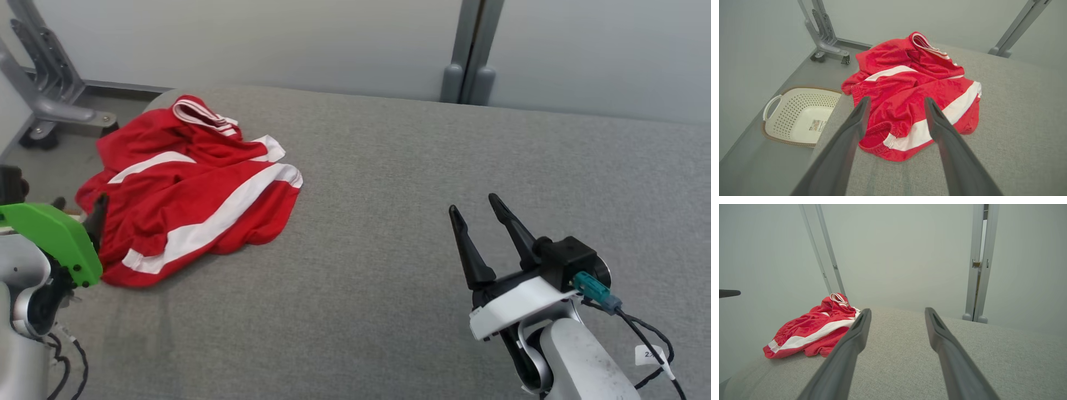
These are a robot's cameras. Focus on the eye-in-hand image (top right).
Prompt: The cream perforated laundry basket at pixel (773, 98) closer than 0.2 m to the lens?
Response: no

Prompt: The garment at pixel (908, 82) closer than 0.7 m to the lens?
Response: yes

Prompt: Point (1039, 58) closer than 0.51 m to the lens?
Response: no

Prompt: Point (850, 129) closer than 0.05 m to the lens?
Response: no

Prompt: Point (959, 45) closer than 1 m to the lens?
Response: yes

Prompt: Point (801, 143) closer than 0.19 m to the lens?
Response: no

